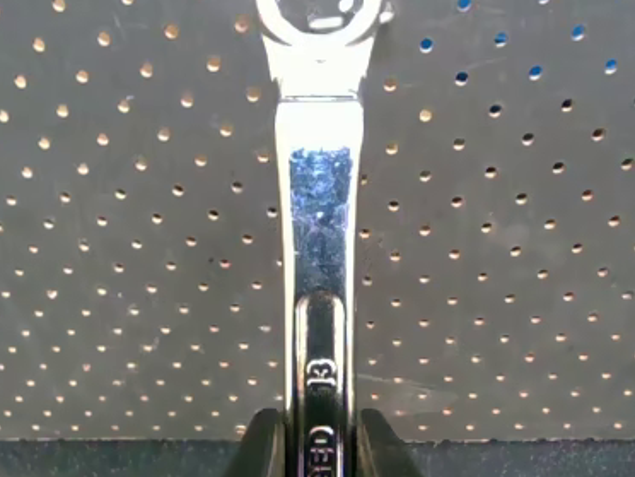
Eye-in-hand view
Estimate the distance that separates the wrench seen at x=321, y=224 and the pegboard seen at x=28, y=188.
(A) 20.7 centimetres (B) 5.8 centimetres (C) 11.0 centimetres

(A)

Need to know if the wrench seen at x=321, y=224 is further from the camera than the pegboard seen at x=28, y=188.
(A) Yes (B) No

(B)

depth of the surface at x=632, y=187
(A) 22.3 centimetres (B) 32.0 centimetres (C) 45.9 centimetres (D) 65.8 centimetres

(A)

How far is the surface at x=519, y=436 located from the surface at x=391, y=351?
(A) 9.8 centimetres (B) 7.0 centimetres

(A)

